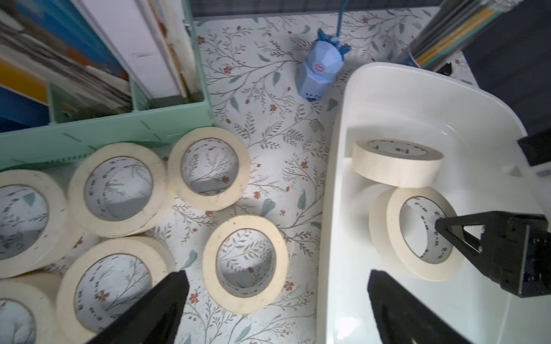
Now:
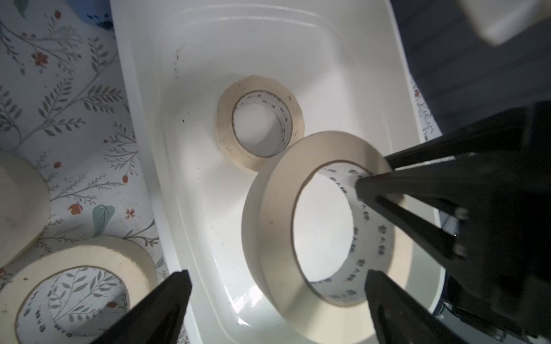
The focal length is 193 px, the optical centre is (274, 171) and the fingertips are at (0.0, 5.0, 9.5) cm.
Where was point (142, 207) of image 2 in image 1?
[290, 212]
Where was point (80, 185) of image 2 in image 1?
[264, 181]
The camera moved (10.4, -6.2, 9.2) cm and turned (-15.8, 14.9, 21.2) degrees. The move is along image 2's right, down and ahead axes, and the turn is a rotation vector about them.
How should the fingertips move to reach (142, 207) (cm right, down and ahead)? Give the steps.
In image 1: (290, 212)
Lens distortion: small
With the camera's turn undone = (290, 212) rotated by (15.8, -14.9, -21.2) degrees = (244, 160)
Shift in x = 244 - 142 = 102 px
Pixels from centre = 244 - 274 = -30 px
Depth = (focal length * move right - pixels from centre * move ahead) / shift = (193 * 10.4 - (-30) * 9.2) / 102 = (2007.2 - (-276)) / 102 = 2283.2 / 102 = 22.4 cm
Right of the camera ~ -15.3 cm
Down from the camera ~ 3.9 cm
From the fingertips = (right, down, depth) - fingertips = (-15.3, 3.9, 22.4) - (0.0, 5.0, 9.5) = (-15.3, -1.1, 12.9) cm
Would the fingertips close on that exact spot? no
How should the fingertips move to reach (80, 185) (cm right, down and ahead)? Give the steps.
In image 1: (264, 181)
Lens distortion: small
With the camera's turn undone = (264, 181) rotated by (15.8, -14.9, -21.2) degrees = (206, 140)
Shift in x = 206 - 80 = 126 px
Pixels from centre = 206 - 274 = -68 px
Depth = (focal length * move right - pixels from centre * move ahead) / shift = (193 * 10.4 - (-68) * 9.2) / 126 = (2007.2 - (-625.6)) / 126 = 2632.8 / 126 = 20.9 cm
Right of the camera ~ -21.1 cm
Down from the camera ~ 1.4 cm
From the fingertips = (right, down, depth) - fingertips = (-21.1, 1.4, 20.9) - (0.0, 5.0, 9.5) = (-21.1, -3.6, 11.4) cm
Would the fingertips close on that exact spot? no
